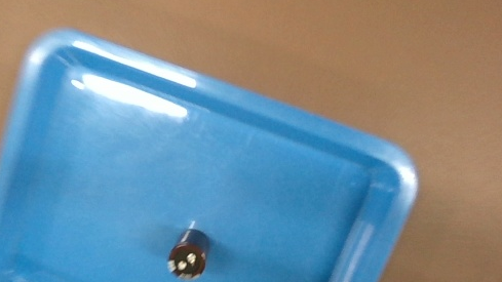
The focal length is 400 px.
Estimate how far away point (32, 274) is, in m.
0.38
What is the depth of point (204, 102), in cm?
32.8
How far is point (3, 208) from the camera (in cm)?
35.4
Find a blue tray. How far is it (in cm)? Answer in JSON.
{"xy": [130, 149], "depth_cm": 35.0}
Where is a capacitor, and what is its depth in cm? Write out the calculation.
Location: (187, 257)
Opposite edges: (171, 249), (206, 258)
Size in the image = √((206 - 171)² + (258 - 249)²) = 36 px
Actual size ≈ 2.8 cm
Distance = focal length × actual size / size in the image = 400 × 2.8 / 36 = 31.1 cm
